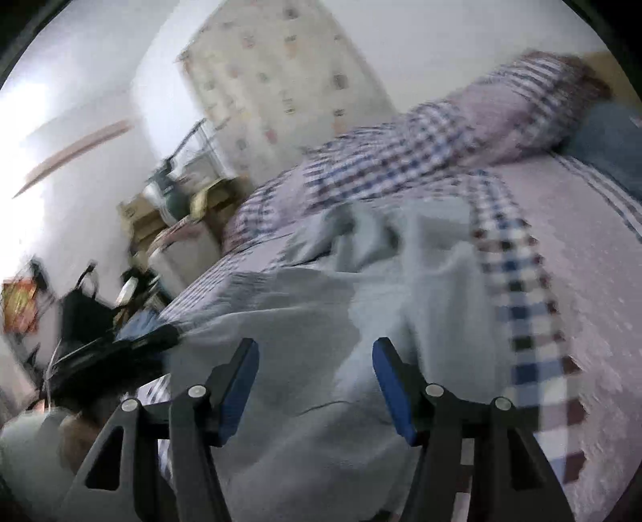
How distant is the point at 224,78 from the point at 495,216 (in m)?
1.78

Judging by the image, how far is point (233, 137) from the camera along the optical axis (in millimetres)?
1486

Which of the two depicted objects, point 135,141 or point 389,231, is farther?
point 135,141

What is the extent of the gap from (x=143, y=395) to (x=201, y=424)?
0.60 meters

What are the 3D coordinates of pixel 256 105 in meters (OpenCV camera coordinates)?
(-0.385, -1.099, 1.263)

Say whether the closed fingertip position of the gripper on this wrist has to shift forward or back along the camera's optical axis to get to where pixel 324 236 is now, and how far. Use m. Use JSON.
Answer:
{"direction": "forward", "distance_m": 0.408}

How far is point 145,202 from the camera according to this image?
160.4cm

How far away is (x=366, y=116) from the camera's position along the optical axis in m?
1.06

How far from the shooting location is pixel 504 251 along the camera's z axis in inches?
11.07

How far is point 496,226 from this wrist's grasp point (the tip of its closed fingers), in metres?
0.40

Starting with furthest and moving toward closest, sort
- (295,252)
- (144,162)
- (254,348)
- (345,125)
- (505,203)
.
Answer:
(144,162) > (345,125) > (295,252) > (505,203) > (254,348)

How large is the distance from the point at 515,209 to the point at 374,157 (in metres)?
0.52

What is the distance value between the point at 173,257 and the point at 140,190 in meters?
1.25

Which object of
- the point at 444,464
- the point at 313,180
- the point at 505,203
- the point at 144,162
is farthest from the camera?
the point at 144,162

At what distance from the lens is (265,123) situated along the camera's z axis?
1.32 meters

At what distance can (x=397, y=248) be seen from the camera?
398 mm

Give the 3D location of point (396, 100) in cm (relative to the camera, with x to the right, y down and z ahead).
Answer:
(38.6, -86.9, 93.5)

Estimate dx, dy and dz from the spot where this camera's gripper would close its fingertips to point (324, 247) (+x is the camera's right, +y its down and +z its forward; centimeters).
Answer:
(1.5, -10.6, 42.4)

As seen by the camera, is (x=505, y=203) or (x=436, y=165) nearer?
(x=505, y=203)

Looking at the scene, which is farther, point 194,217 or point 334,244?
point 194,217

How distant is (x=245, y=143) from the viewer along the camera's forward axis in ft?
4.86

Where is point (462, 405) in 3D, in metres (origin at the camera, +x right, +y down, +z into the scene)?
(0.050, 0.044, 0.067)

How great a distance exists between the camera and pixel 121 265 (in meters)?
1.69

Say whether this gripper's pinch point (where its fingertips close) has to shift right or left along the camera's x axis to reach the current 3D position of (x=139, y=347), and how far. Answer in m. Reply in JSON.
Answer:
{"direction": "left", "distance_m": 0.142}

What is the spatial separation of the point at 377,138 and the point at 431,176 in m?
0.25

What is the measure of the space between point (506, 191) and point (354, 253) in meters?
0.40

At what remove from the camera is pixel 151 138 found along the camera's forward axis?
6.071 ft
